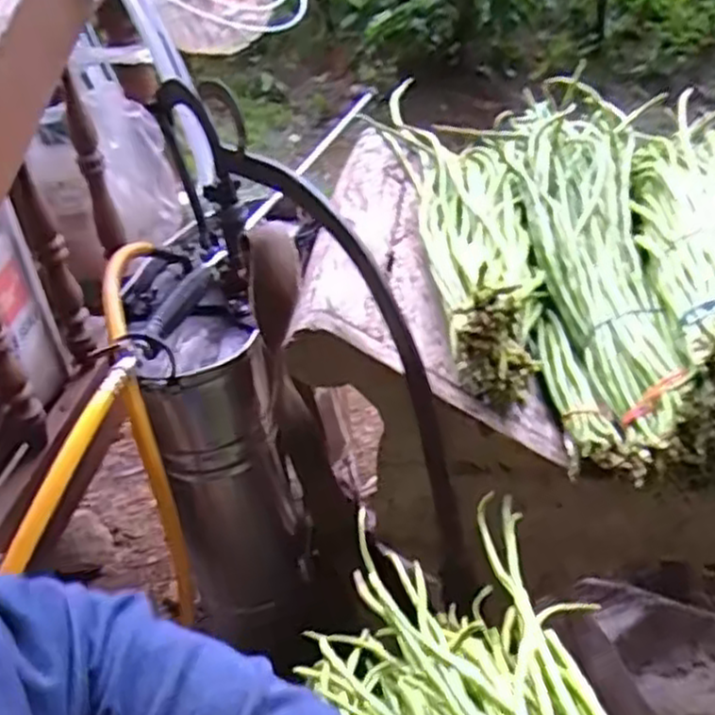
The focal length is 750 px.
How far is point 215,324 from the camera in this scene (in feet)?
2.404

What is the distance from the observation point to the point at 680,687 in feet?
2.658

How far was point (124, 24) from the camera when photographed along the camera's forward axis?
2.620 feet

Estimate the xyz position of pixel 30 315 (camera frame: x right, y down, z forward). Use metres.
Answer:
(-0.327, -0.042, 0.747)

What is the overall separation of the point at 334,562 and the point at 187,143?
0.595m

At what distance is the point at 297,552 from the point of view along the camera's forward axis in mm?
1039

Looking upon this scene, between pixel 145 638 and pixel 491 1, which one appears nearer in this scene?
pixel 145 638

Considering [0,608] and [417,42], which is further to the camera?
[417,42]

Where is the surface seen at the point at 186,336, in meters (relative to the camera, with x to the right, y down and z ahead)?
(-0.166, -0.021, 0.725)

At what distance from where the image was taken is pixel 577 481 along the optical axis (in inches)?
24.44

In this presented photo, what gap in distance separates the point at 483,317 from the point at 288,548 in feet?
1.959

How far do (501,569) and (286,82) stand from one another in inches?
93.74

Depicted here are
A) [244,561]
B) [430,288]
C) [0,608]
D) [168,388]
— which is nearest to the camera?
[0,608]

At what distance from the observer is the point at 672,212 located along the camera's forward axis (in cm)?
68.6

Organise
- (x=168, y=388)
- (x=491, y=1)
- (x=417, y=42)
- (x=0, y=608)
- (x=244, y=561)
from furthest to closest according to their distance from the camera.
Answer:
(x=417, y=42) > (x=491, y=1) > (x=244, y=561) > (x=168, y=388) > (x=0, y=608)

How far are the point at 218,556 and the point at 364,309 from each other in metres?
0.567

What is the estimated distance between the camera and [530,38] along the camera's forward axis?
2609 millimetres

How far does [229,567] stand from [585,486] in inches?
23.16

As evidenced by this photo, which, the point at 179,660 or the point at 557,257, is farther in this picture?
the point at 557,257

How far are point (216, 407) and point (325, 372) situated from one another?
0.447 feet

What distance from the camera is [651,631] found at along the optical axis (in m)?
0.835

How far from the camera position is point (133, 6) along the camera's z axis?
2.770 feet

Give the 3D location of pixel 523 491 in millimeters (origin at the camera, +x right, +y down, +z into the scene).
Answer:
(139, 112, 622)
